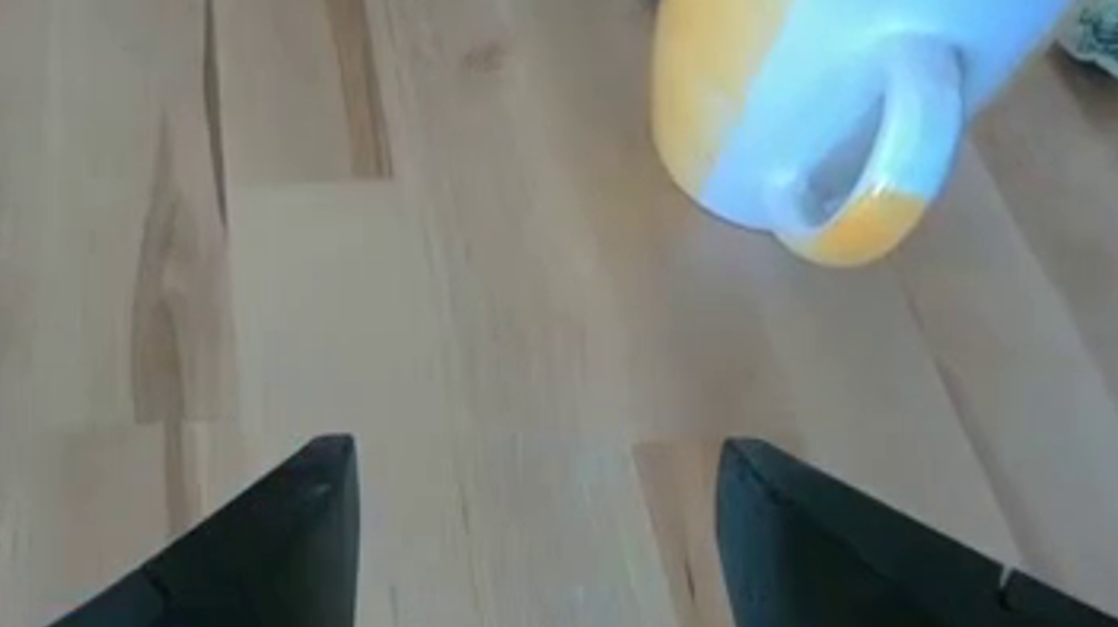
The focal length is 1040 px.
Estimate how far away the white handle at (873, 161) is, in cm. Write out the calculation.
True size ≈ 4.8 cm
Edge pixels: (801, 252), (956, 59)
Size in pixels = √((956 - 801)² + (252 - 59)²) = 248 px
Depth = focal length · true size / size in pixels = 1040 · 4.8 / 248 = 20.1 cm
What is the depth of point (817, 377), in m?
0.257
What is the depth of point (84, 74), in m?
0.272
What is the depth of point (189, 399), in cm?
22.9
